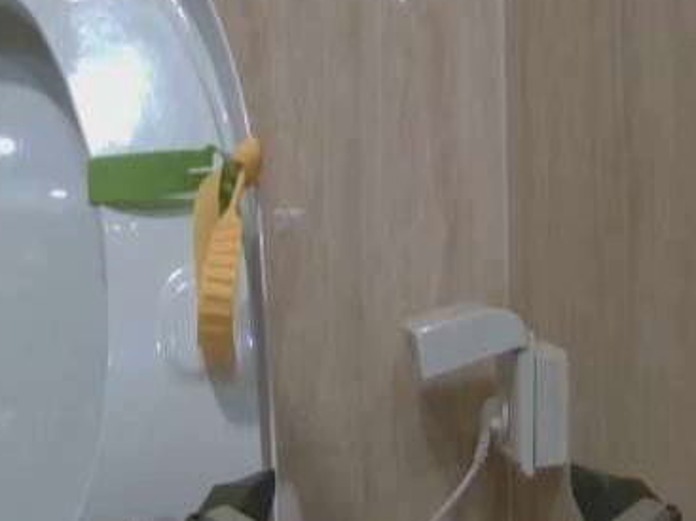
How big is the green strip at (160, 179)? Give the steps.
Real size ≈ 6.8 cm
Opposite edges: (87, 186), (206, 175)
Apparent size = sqrt((206 - 87)^2 + (186 - 175)^2) = 120 px
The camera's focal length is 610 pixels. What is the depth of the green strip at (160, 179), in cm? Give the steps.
Depth = focal length * real size / apparent size = 610 * 6.8 / 120 = 34.6 cm
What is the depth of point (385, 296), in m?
0.687
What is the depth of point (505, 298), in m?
0.723
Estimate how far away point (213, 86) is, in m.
0.383
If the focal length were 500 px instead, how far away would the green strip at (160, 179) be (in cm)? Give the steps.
Depth = focal length * real size / apparent size = 500 * 6.8 / 120 = 28.3 cm
